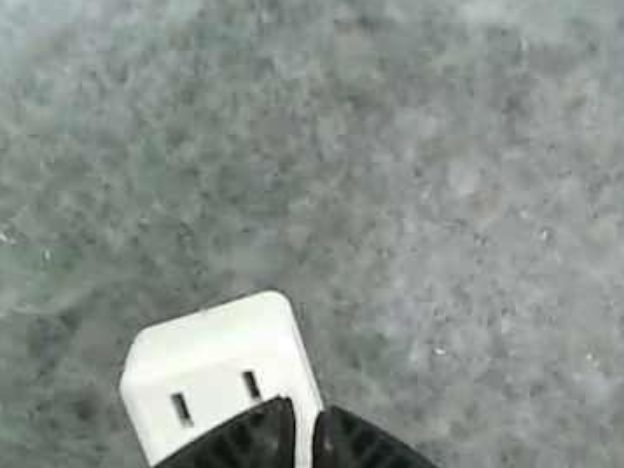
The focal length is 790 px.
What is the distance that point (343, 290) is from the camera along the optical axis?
0.15 metres

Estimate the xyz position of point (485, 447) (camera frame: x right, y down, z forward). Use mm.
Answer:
(35, 44, 158)

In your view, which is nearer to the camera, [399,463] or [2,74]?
[399,463]

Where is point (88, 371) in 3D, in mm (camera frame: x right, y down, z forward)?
(-42, 26, 151)

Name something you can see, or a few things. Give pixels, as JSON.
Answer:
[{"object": "white socket", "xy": [214, 374]}]

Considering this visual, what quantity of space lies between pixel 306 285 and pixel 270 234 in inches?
0.47

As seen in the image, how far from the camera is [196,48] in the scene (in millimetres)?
138

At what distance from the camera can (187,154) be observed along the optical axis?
142 millimetres

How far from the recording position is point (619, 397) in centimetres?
15.6

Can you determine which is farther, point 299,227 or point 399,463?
point 299,227

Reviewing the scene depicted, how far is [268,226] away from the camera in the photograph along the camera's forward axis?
0.15 m

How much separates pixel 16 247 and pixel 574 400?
0.365 feet

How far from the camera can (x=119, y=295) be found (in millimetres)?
148

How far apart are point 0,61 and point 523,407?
0.382 feet

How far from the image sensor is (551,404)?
0.16 meters

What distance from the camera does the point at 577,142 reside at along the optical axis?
0.472 feet

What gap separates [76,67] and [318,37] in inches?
1.66
